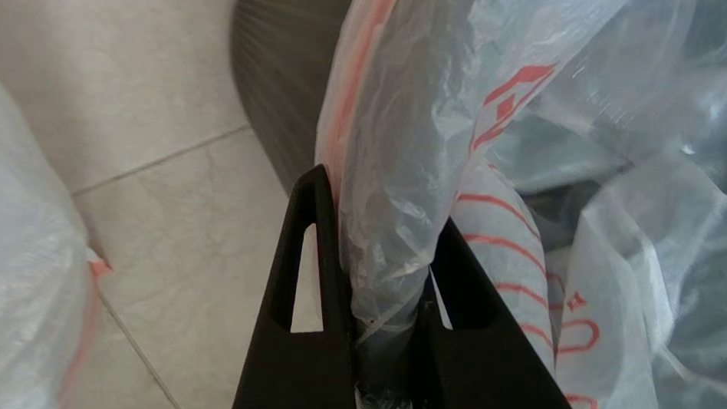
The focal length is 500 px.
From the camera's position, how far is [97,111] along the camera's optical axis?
326mm

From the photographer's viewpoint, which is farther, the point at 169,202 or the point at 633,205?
the point at 169,202

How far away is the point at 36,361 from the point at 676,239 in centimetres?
31.1

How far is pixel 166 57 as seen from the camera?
0.333 meters

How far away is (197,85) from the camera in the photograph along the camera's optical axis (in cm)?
34.8

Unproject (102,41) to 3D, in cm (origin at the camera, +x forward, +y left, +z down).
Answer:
(31.2, 17.3, -10.8)

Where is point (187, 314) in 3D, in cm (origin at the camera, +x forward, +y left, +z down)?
(38.1, 14.0, 8.7)

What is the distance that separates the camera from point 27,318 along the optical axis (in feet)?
0.784

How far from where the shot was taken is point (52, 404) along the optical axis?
26.0cm

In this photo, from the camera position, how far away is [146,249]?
1.170 feet

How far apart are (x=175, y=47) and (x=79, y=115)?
0.265 feet

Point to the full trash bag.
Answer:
(439, 113)

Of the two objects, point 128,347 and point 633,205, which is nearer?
point 633,205

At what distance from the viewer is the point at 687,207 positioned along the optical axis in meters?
0.217

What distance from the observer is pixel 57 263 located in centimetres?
24.3

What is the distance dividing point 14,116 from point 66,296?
0.333ft

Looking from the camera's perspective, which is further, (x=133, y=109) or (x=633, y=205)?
(x=133, y=109)
